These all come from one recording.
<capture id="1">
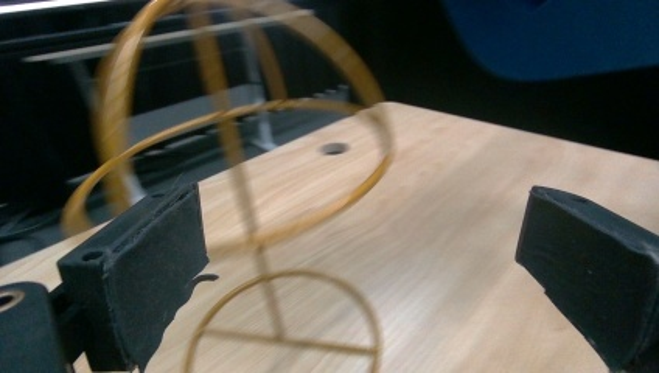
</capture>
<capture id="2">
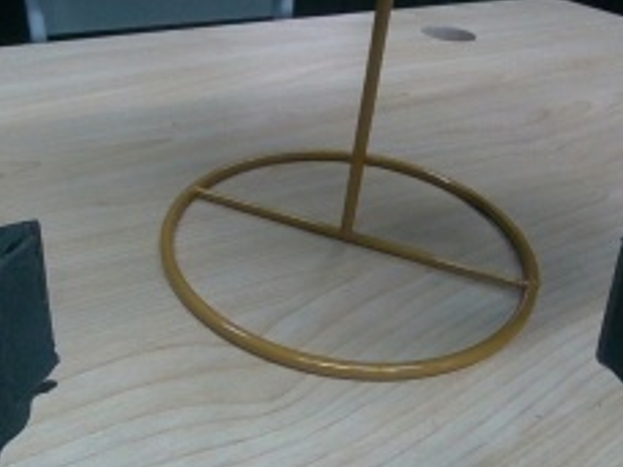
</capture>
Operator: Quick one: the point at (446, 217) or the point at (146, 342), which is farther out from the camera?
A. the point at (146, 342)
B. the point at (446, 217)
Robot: B
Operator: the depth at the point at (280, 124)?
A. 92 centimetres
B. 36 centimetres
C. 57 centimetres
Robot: B
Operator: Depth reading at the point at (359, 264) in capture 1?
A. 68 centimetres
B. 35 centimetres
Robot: B
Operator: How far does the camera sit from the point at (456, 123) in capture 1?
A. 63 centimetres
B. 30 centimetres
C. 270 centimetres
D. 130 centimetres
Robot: A
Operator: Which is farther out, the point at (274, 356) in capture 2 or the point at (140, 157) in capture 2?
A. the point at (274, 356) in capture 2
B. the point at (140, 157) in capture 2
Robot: B
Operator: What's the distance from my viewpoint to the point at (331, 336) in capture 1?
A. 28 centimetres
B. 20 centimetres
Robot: A
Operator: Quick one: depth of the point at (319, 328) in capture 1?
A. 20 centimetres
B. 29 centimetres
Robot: B
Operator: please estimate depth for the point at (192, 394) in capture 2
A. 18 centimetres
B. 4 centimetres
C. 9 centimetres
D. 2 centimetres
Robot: A
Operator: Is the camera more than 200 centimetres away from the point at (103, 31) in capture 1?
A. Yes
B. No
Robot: B
